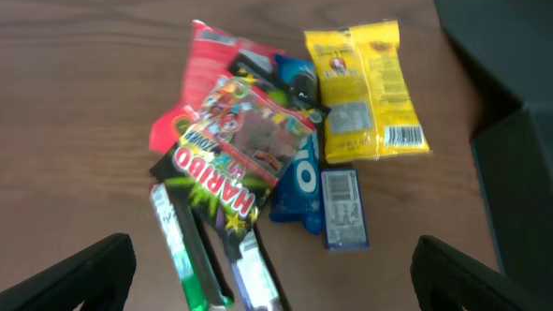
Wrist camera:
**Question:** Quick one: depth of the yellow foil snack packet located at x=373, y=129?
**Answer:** 317 mm, roughly.

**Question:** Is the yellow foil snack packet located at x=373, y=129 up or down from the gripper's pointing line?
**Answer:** Go down.

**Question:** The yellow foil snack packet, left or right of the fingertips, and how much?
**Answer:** From here, 108 mm right.

